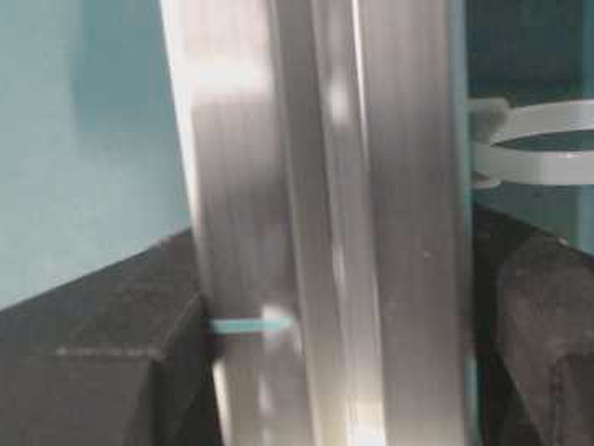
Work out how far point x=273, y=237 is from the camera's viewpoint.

Around 116 millimeters.

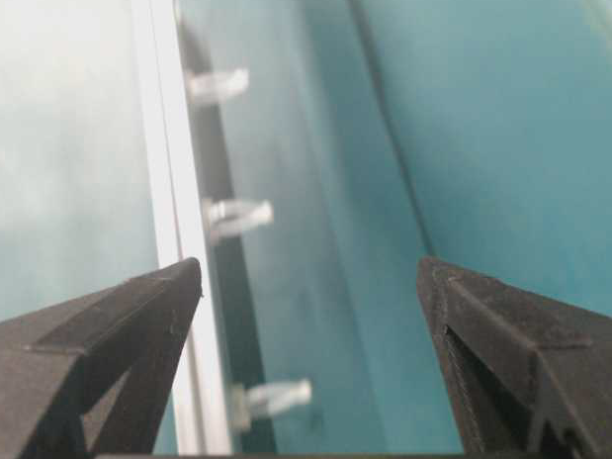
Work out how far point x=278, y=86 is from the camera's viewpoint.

Around 538 millimeters.

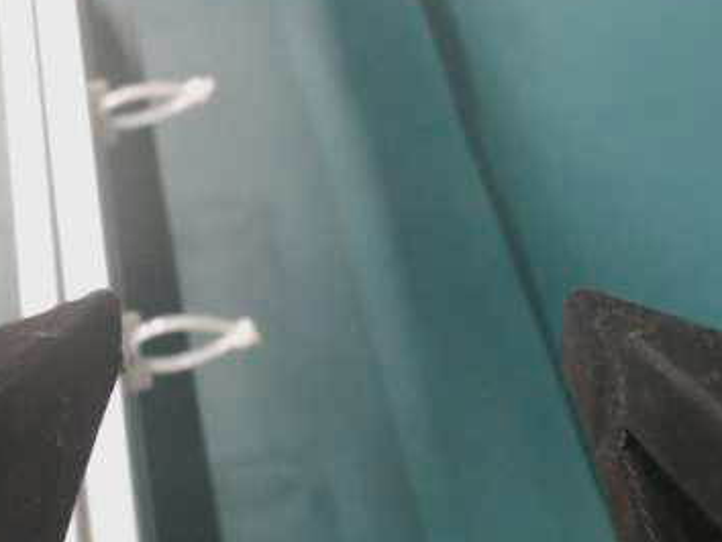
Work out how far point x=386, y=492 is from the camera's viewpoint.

Around 457 millimeters.

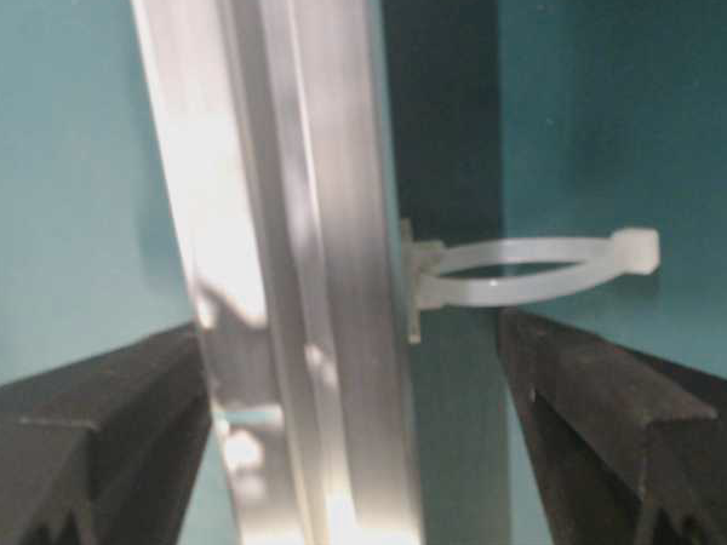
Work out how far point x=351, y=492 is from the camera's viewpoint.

Around 122 millimeters.

